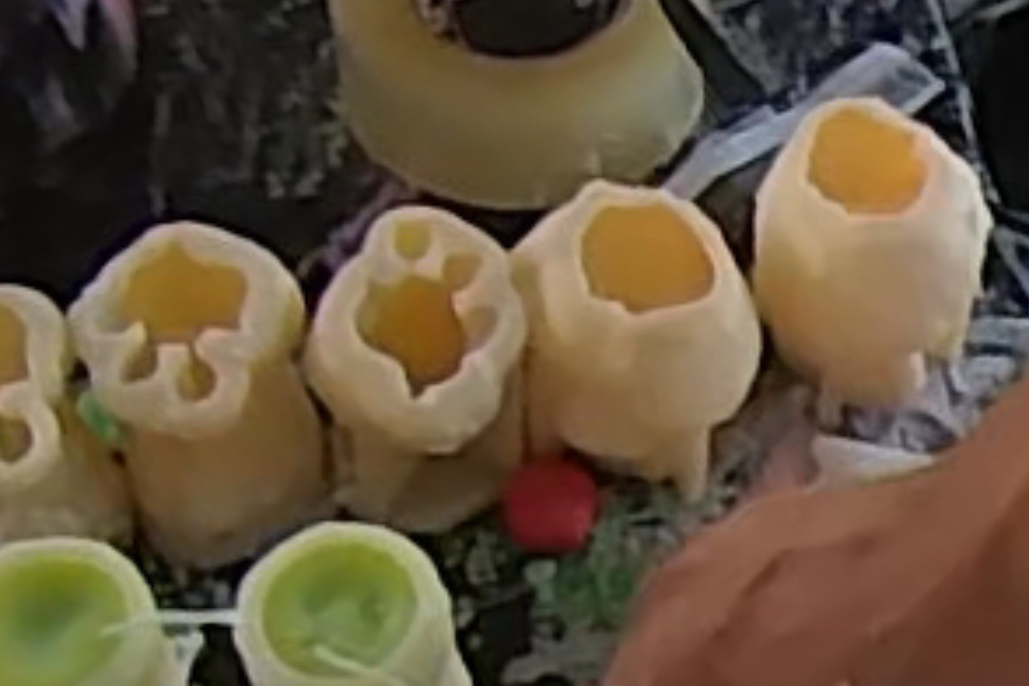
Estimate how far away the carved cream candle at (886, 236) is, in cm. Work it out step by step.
Opposite edges: (869, 100), (869, 410)
Physical size ≈ 10.2 cm
Size in pixels = 410 - 100 = 310 px
Focal length ≈ 2000 px
Depth = focal length * physical size / size in pixels = 2000 * 10.2 / 310 = 65.8 cm
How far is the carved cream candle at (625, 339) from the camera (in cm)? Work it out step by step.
Opposite edges: (645, 186), (645, 481)
Physical size ≈ 9.2 cm
Size in pixels = 481 - 186 = 295 px
Depth = focal length * physical size / size in pixels = 2000 * 9.2 / 295 = 62.4 cm
